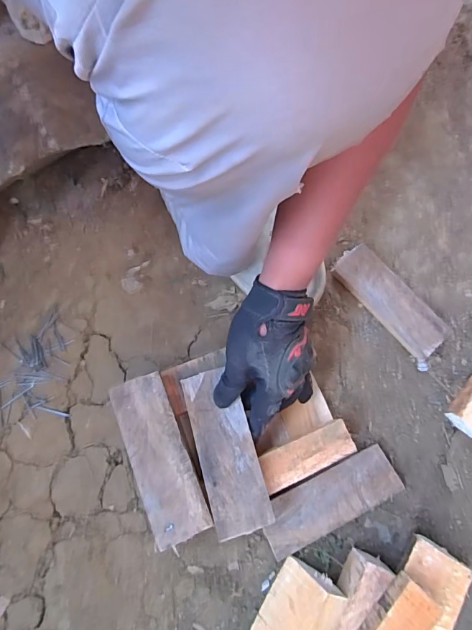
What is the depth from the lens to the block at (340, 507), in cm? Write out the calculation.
Edges: (265, 537), (392, 466)
Physical span parallel to the image plane ≈ 17.7 cm
Span in the image = √((392 - 265)² + (537 - 466)²) = 145 px
Focal length ≈ 400 px
Depth = focal length × physical span / span in the image = 400 × 17.7 / 145 = 48.8 cm
